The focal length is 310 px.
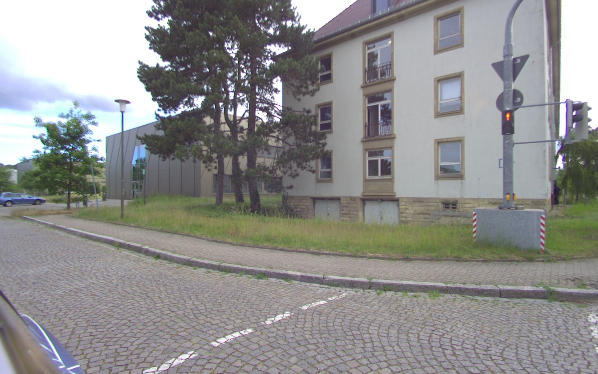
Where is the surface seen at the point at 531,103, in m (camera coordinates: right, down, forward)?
(5.77, -1.94, 7.56)

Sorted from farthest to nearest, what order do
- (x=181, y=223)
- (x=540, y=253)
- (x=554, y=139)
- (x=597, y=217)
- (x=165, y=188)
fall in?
1. (x=165, y=188)
2. (x=597, y=217)
3. (x=181, y=223)
4. (x=554, y=139)
5. (x=540, y=253)

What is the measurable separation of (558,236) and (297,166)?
13539 millimetres

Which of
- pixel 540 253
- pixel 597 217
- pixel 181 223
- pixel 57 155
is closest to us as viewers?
pixel 540 253

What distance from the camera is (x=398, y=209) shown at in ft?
63.3

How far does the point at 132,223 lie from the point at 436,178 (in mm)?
15605

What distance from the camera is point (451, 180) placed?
17060 millimetres

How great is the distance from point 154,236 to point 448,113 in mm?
15751

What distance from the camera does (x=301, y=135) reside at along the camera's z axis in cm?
1736

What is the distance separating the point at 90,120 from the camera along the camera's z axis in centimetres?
2227

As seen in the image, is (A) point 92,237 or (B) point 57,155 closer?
(A) point 92,237

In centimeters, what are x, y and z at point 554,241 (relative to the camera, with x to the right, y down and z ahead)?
(611, 127, 730)

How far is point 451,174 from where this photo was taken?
17218 millimetres

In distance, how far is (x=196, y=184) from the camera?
110ft

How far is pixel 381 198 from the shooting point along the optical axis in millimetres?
19652

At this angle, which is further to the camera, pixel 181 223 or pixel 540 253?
pixel 181 223

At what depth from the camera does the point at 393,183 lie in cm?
1916

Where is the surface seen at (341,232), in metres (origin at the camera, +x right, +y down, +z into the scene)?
(1.34, 1.31, 8.93)

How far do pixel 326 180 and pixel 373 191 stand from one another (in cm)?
390

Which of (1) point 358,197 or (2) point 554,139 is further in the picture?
(1) point 358,197

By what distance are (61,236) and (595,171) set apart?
3836cm

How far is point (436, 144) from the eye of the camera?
1756 cm

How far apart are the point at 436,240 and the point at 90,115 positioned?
944 inches
